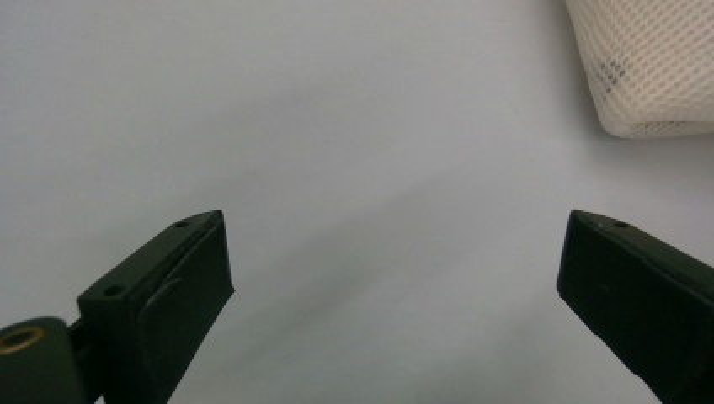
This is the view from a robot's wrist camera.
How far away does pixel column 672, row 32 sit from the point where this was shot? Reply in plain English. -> From the viewpoint of this photo, pixel column 672, row 32 is 15.6cm away.
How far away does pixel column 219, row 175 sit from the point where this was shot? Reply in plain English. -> From the viewpoint of this photo, pixel column 219, row 175 is 16.7cm away.
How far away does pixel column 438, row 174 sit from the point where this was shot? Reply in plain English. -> From the viewpoint of this photo, pixel column 438, row 174 is 17.8cm away.
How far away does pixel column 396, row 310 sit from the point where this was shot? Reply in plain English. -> From the viewpoint of this photo, pixel column 396, row 310 is 15.1cm away.
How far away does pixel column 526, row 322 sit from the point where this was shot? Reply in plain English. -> From the viewpoint of this photo, pixel column 526, row 322 is 15.3cm away.
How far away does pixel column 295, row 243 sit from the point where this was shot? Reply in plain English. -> From the viewpoint of this photo, pixel column 295, row 243 is 15.8cm away.
